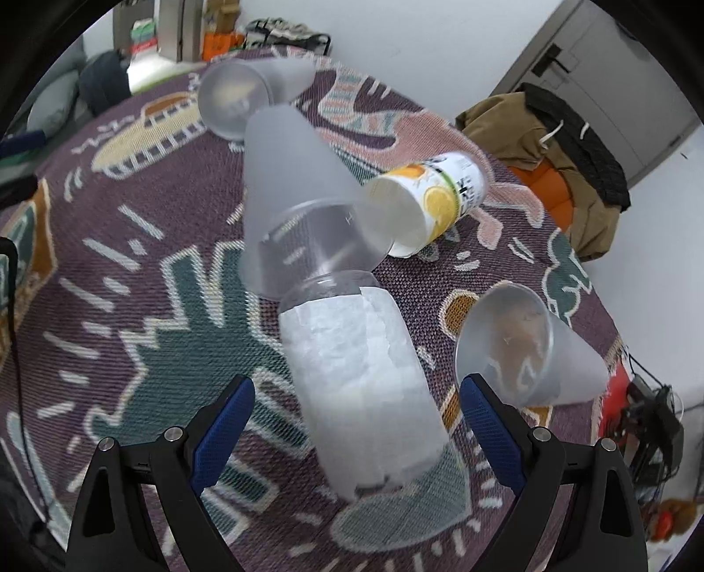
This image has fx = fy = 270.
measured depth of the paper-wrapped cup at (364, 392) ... 0.105 m
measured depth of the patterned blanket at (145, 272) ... 0.149 m
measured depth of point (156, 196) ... 0.169 m
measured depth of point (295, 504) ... 0.128 m
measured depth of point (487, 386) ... 0.095 m
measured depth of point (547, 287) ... 0.268 m
